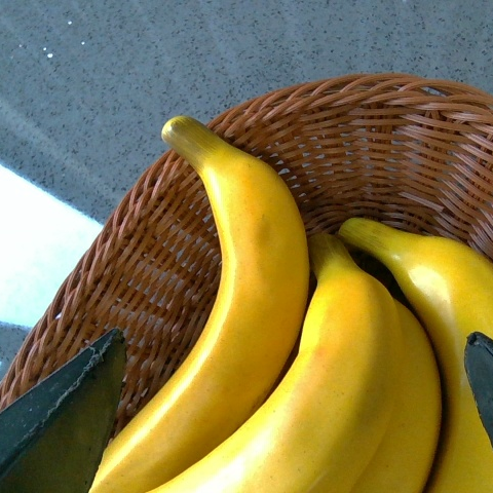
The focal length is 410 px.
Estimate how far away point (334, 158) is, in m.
0.208
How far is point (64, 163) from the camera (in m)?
0.306
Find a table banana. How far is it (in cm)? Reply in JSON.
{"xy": [231, 369], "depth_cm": 15.7}
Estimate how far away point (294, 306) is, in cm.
16.8
